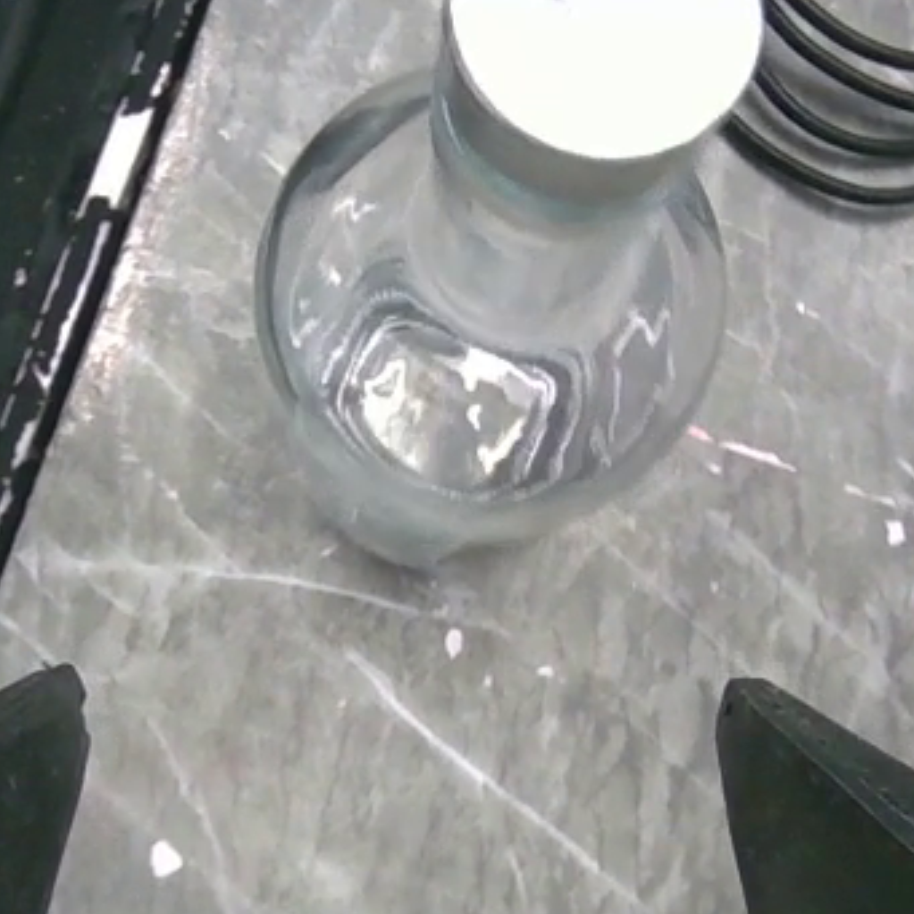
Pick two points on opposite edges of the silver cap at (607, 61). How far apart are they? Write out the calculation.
Actual size ≈ 3.2 cm
Edge pixels: (446, 61), (754, 61)
Size in the image = 754 - 446 = 308 px
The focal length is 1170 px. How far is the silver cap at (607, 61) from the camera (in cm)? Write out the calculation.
Distance = focal length · actual size / size in the image = 1170 · 3.2 / 308 = 12.2 cm
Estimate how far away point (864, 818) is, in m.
0.097
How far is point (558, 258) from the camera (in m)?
0.144
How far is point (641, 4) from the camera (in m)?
0.119
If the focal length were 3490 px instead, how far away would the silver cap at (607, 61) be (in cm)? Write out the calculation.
Distance = focal length · actual size / size in the image = 3490 · 3.2 / 308 = 36.3 cm
